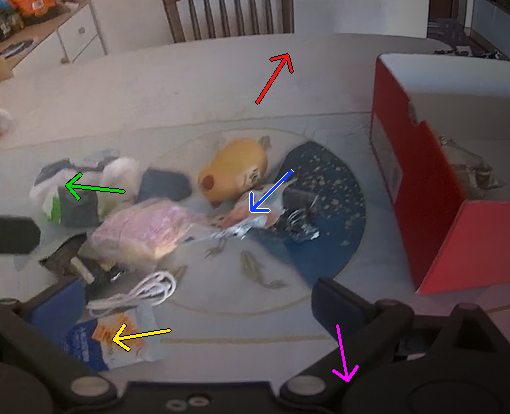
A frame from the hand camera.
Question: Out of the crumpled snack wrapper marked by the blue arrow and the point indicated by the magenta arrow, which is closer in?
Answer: That's the point indicated by the magenta arrow.

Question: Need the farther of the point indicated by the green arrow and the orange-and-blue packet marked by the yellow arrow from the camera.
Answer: Farther: the point indicated by the green arrow

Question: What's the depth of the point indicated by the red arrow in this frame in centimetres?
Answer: Close to 58.2 centimeters.

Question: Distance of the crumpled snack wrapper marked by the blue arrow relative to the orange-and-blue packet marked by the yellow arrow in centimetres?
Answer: Around 15.0 centimeters.

